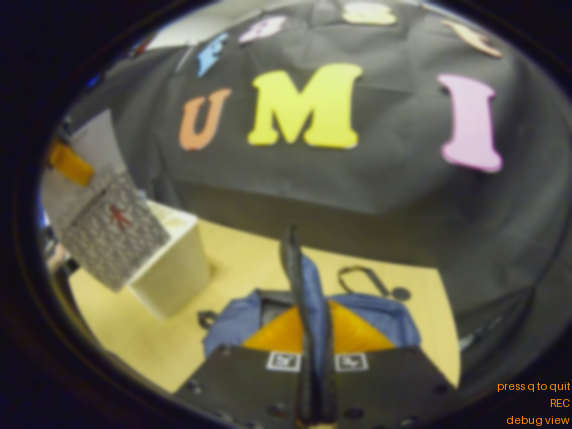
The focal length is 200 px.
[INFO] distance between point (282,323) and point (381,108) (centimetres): 50.9
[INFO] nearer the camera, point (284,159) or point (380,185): point (380,185)
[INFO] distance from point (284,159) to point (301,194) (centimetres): 12.8
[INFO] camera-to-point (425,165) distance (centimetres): 33.9
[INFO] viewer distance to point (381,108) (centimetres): 35.5
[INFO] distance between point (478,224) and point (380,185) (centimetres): 30.7
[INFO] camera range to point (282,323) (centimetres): 10.4
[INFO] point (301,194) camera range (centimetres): 53.5
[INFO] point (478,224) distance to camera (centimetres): 29.9
